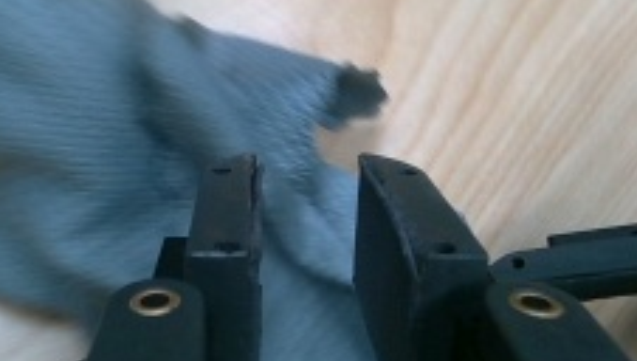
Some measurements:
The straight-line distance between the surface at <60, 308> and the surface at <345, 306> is 6.6 cm.
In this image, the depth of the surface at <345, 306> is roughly 14.8 cm.
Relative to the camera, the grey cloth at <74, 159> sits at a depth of 12.9 cm.
